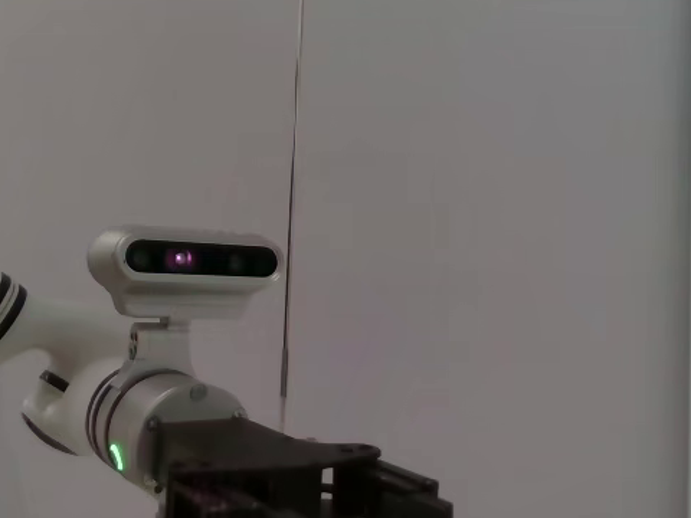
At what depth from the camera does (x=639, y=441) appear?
795 mm

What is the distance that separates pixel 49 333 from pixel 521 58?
0.50 m

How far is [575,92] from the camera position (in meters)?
0.79

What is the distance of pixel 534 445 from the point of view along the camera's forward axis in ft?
2.56

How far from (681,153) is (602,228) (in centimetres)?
10.2

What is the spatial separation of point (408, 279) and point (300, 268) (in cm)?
9.6

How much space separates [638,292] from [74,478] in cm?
51.5

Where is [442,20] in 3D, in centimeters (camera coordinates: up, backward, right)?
(21.2, -76.9, 8.6)

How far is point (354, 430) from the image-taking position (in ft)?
2.49

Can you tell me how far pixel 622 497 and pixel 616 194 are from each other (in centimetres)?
27.0

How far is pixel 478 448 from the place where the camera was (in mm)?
775

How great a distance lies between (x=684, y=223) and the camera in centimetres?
80.4

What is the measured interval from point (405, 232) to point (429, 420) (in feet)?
0.55

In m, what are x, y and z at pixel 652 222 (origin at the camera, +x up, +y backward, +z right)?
(0.034, -0.798, 0.279)

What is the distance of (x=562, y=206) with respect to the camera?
0.79m

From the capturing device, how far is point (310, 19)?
2.471 feet

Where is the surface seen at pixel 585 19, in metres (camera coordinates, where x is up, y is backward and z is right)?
(0.217, -0.787, 0.216)

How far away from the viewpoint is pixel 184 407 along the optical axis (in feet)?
1.33
